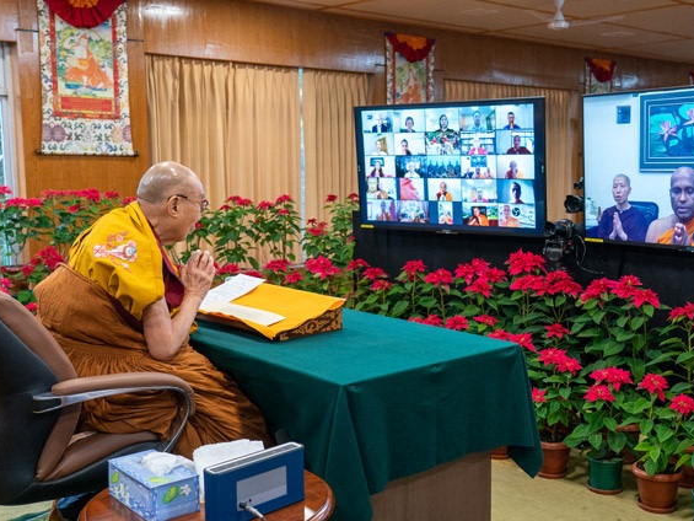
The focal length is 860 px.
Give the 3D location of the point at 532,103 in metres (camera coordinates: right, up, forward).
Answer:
(0.83, 0.70, 3.79)

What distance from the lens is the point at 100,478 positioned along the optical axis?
213 cm

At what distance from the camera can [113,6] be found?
595 cm

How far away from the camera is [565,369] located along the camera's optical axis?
330 centimetres

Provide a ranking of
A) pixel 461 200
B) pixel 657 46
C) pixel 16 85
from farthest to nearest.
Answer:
pixel 657 46, pixel 16 85, pixel 461 200

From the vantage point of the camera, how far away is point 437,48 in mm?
8280

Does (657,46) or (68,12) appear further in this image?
(657,46)

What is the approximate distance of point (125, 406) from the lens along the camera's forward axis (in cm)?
222

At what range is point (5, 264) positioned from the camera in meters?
5.68

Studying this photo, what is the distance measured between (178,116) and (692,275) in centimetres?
433

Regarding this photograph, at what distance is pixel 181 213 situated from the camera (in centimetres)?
239

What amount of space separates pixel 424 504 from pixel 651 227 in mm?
1727

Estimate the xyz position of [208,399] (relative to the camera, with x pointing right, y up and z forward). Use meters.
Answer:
(-0.37, -0.38, 2.32)

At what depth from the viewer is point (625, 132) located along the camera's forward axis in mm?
3442

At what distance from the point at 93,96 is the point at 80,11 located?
0.56 metres

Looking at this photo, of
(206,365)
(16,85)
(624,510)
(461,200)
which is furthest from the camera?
(16,85)

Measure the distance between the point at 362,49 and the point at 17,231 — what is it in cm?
389

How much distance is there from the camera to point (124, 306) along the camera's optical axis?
2.23 m

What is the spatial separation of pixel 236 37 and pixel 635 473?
4901mm

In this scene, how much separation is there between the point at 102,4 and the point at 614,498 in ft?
15.1

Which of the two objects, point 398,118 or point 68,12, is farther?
point 68,12

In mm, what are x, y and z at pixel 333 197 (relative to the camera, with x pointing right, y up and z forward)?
(-81, 381, 5150)

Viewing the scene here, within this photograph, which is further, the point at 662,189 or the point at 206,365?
the point at 662,189
